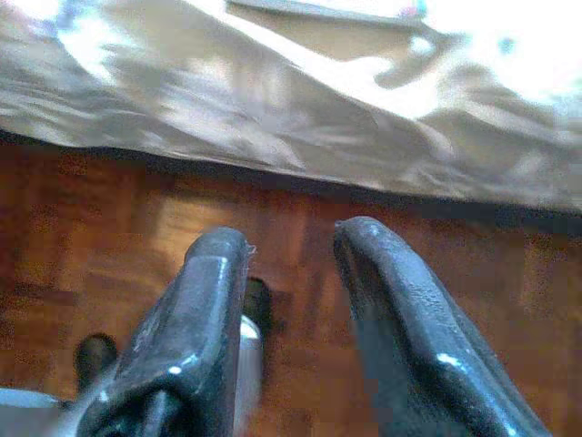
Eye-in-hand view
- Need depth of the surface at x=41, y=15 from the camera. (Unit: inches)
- Maybe 12.1 in.
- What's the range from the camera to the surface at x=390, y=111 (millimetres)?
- Close to 327 mm.
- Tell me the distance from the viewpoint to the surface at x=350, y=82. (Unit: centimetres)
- Roughly 30.3 cm from the viewpoint.
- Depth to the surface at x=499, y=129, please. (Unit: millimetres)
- About 337 mm from the camera.
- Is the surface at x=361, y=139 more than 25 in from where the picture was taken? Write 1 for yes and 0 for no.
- 0
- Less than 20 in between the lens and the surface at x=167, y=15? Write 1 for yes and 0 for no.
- 1
